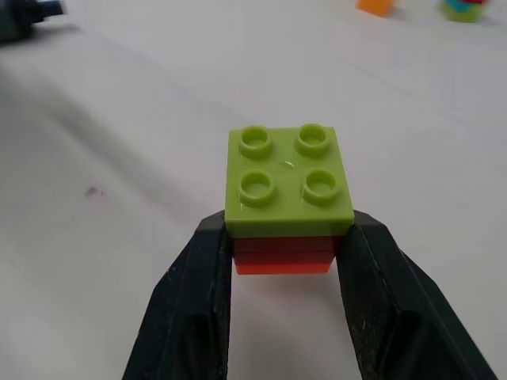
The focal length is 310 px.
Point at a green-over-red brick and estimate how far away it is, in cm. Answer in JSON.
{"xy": [290, 183], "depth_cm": 8.4}
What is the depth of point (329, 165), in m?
0.09
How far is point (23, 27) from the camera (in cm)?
22.8
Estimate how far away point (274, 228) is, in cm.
8.0
